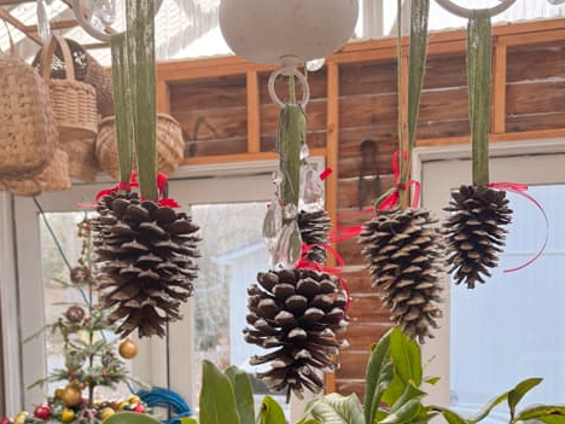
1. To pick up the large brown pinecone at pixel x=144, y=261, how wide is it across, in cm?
9.4
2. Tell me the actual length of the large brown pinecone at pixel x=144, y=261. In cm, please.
13.4
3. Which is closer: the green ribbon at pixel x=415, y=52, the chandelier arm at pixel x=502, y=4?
green ribbon
